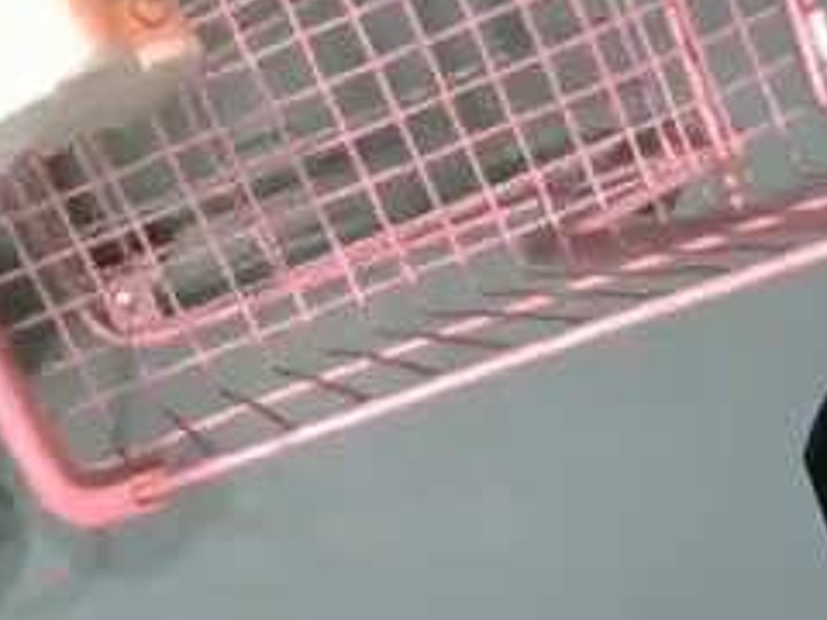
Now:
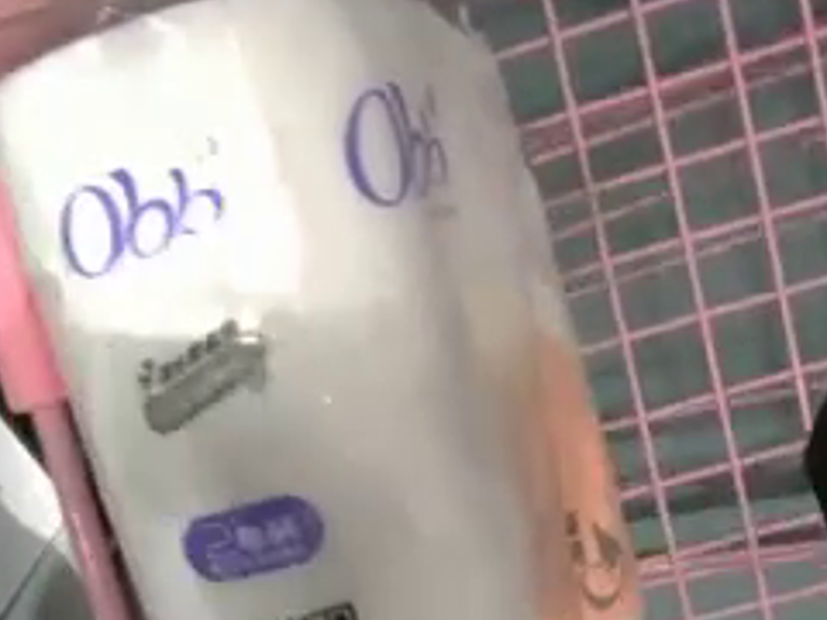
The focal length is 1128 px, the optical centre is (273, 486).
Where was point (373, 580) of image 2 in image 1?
out of view
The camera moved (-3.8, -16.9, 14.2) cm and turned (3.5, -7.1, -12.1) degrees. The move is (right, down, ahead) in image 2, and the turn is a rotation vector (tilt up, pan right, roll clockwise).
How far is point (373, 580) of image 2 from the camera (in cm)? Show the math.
Match in image 1: out of view, so can't triangulate
Depth by eye: about 19.1 cm
